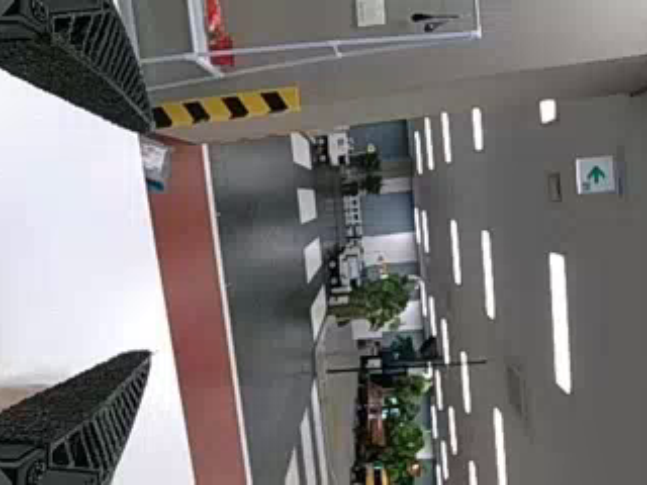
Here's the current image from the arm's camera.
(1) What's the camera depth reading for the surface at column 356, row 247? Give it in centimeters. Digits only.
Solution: 1019
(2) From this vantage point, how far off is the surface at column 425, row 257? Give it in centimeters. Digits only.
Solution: 892
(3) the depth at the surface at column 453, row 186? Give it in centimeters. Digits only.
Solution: 827
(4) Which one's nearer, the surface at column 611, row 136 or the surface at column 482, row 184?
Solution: surface at column 611, row 136
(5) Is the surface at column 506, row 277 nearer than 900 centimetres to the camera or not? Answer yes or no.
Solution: yes
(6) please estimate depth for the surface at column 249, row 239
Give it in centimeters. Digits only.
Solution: 391
